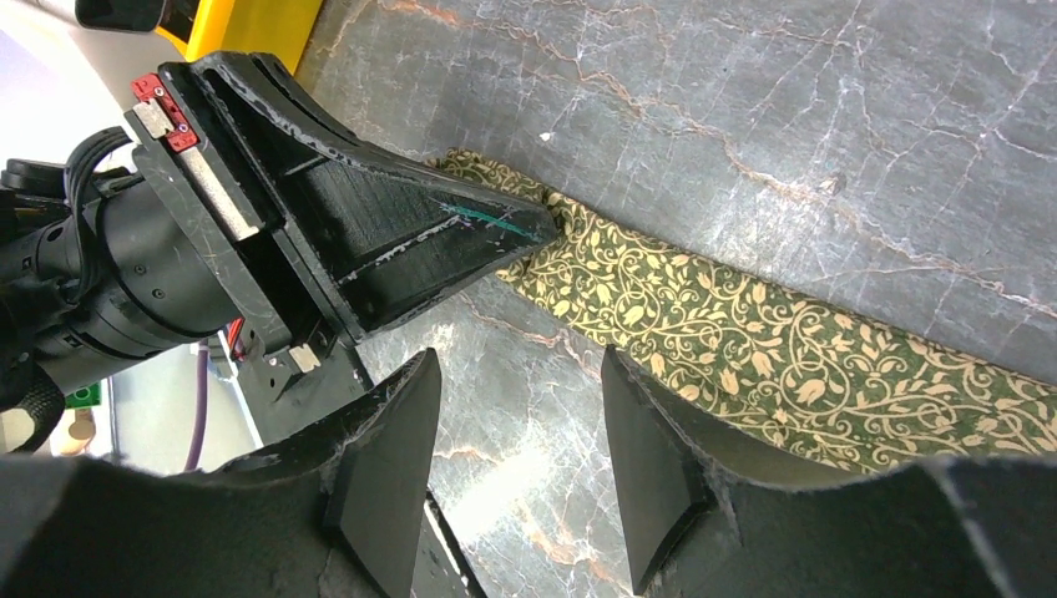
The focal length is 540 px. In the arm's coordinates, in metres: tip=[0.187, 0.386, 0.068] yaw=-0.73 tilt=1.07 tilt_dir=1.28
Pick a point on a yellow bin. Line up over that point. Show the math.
Yellow bin: at (243, 25)
Going straight down, the gripper lands at: (621, 350)
Gap right in the image ≈ -0.207 m
Gap up in the image ≈ 0.172 m
Image right, in the arm's axes = (cos(yaw), sin(yaw)) = (cos(-0.73), sin(-0.73)) = (0.745, -0.667)
Image up, in the arm's axes = (-sin(yaw), cos(yaw)) = (0.667, 0.745)
Move = gap right * image right + gap up * image up = -0.207 * (0.745, -0.667) + 0.172 * (0.667, 0.745) = (-0.039, 0.266) m
Goal = tip + move = (0.187, 0.386) + (-0.039, 0.266) = (0.148, 0.652) m
Length of the move = sqrt((-0.039)^2 + 0.266^2) = 0.269 m
Lined up to begin with (within 0.02 m)? 0.269 >= 0.02, so no
